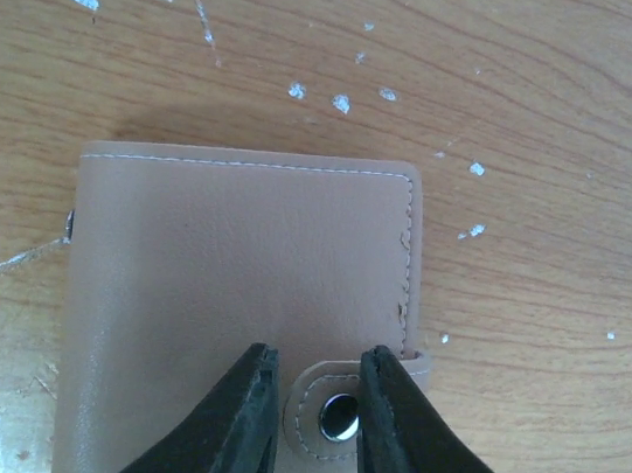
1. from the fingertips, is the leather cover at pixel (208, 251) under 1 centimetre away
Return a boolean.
False
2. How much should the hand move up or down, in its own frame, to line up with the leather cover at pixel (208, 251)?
2.4 cm up
